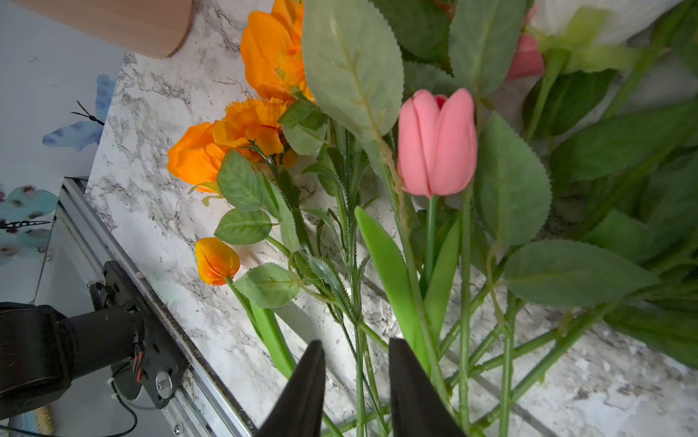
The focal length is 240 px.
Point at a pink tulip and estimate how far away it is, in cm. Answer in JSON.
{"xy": [437, 140], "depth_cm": 8.2}
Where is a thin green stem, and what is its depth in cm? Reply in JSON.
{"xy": [558, 55], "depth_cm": 13.1}
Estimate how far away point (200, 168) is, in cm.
21.0
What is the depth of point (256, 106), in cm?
18.9
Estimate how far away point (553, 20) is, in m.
0.120
